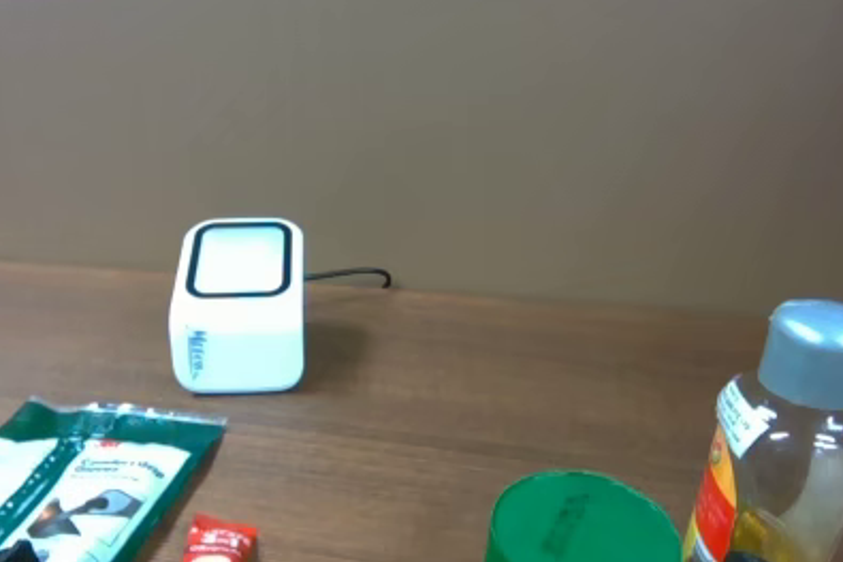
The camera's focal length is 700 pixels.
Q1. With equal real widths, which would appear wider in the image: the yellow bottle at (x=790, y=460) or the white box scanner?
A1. The yellow bottle

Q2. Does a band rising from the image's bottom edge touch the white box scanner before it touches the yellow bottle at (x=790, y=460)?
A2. No

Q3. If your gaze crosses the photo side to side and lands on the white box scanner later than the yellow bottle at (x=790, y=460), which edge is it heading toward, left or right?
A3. Left

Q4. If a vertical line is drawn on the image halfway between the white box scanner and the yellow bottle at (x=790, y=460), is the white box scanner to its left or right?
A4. Left

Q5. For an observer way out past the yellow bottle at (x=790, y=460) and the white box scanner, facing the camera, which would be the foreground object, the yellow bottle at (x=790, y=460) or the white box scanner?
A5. The white box scanner

